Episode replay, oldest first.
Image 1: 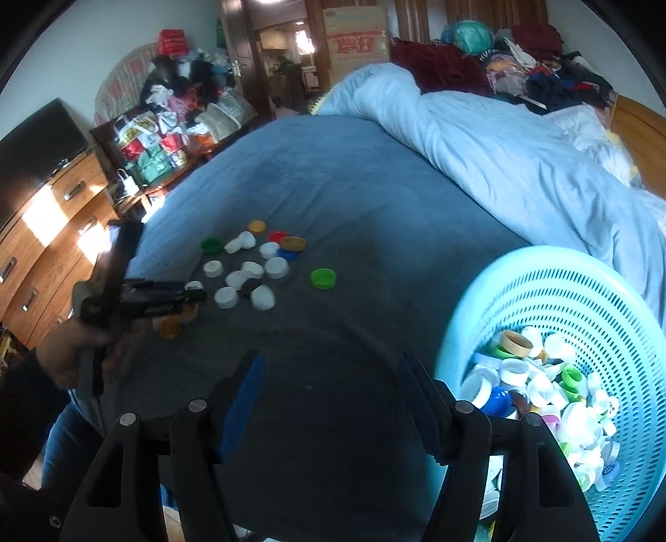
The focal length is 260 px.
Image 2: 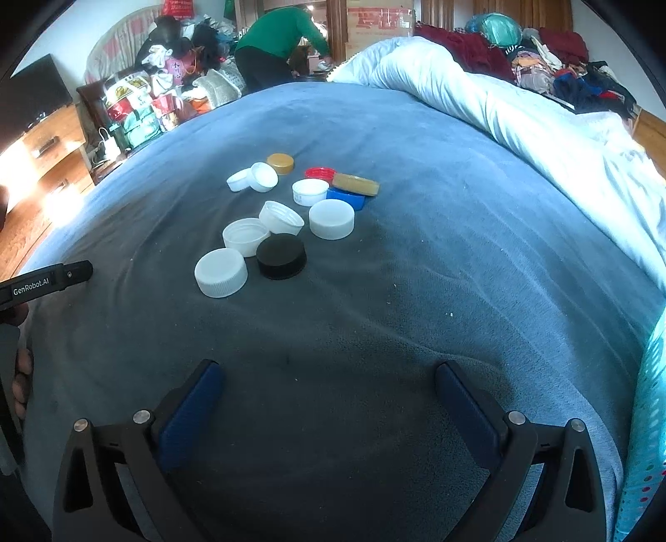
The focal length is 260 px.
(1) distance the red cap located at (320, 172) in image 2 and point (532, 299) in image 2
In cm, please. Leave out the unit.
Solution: 20.6
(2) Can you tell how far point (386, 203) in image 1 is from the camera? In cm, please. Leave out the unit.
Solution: 46.7
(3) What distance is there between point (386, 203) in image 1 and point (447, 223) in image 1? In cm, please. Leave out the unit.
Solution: 12.4
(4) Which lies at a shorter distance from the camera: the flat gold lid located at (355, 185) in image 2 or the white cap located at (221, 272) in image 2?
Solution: white cap
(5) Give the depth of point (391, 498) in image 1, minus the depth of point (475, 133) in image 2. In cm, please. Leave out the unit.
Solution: -23.4
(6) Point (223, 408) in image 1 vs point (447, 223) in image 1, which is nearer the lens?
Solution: point (223, 408) in image 1
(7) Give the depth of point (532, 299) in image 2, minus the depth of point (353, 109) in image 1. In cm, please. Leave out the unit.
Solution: -82.2
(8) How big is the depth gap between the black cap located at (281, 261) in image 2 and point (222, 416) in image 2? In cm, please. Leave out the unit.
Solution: 4.8
